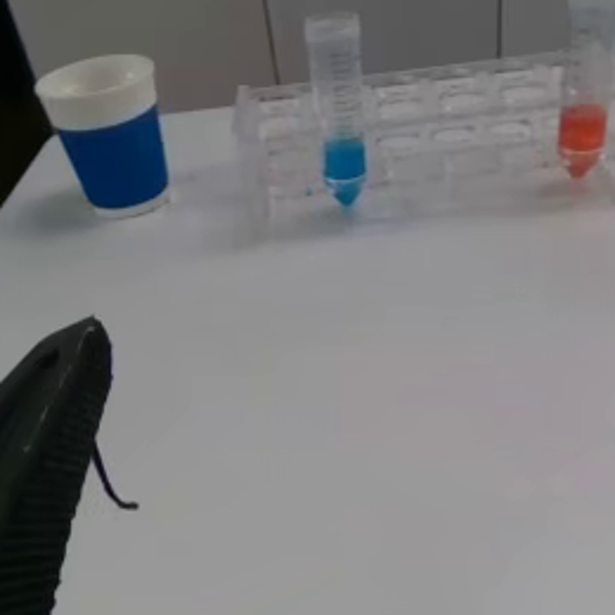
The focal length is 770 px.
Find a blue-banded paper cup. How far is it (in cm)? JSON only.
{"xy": [98, 95], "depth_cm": 47.0}
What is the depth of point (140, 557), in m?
0.31
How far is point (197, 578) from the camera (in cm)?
30.0
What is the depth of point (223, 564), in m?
0.30
